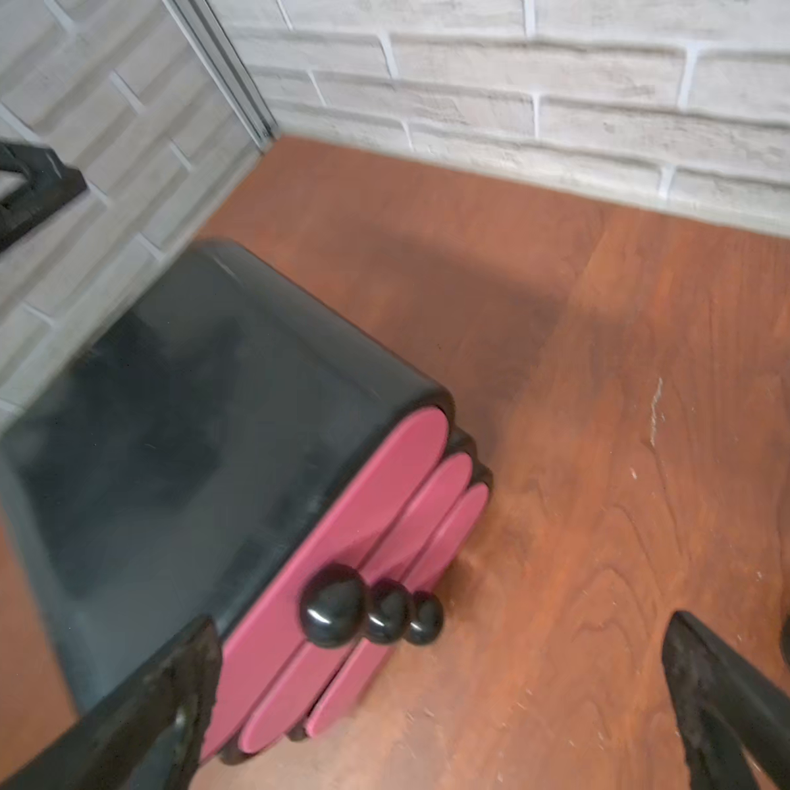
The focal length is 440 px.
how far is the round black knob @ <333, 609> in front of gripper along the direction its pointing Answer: approx. 56 millimeters
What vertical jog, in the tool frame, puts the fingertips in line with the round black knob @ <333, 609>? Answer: 61 millimeters down
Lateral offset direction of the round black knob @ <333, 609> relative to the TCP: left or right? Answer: left
